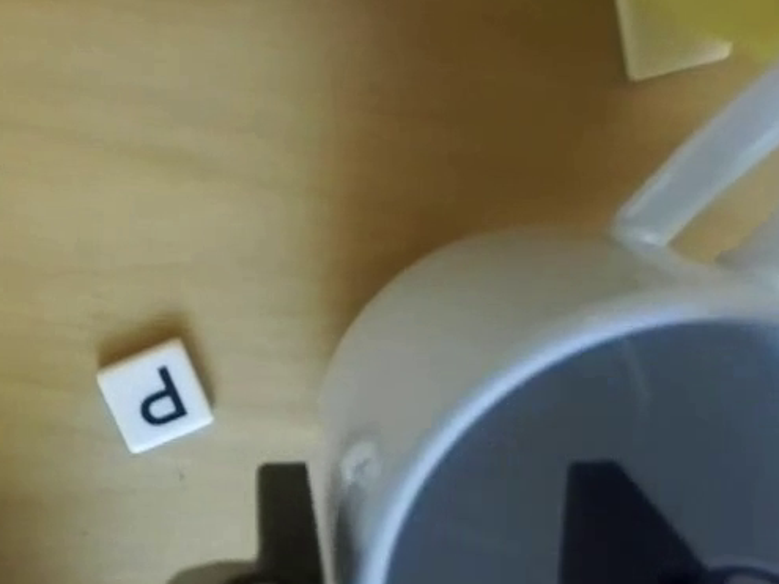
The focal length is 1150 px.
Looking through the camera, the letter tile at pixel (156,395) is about 23.2 cm away.
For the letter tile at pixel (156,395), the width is 2.0 cm.
